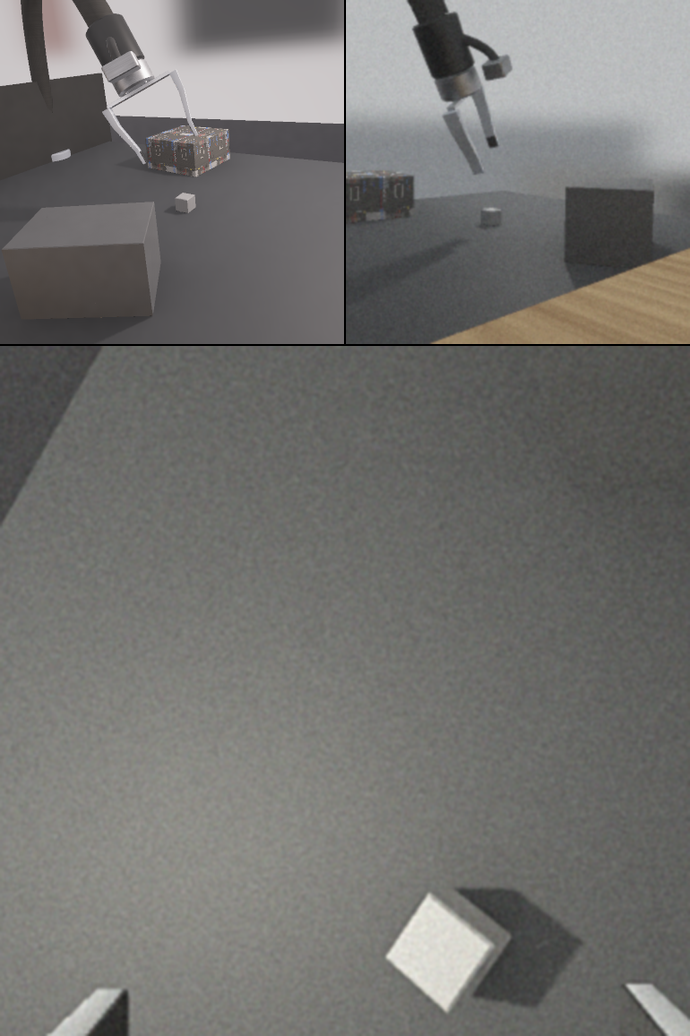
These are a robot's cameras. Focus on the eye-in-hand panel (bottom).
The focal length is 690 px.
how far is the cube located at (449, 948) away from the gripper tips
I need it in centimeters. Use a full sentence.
Right now, the cube located at (449, 948) is 8.6 centimeters from the gripper tips.

